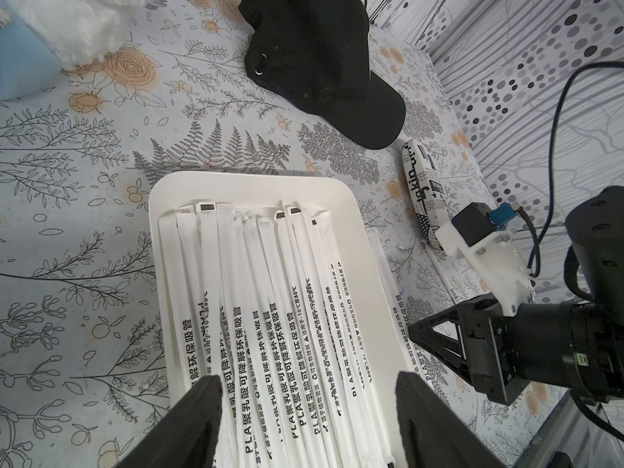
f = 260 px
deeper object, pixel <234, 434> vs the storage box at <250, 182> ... the storage box at <250, 182>
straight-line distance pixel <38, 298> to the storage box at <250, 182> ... 15.4 centimeters
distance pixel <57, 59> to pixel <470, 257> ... 34.1 centimeters
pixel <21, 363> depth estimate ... 14.4 centimeters
